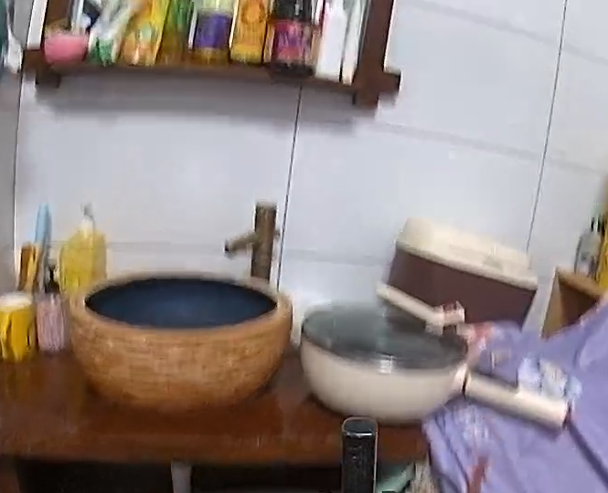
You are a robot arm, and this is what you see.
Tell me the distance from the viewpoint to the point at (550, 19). 47.3 inches.
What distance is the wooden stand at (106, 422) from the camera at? 31.0 inches.
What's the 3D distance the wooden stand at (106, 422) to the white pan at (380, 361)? 16.9 inches.
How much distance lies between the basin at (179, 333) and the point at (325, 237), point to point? 20.6 inches.
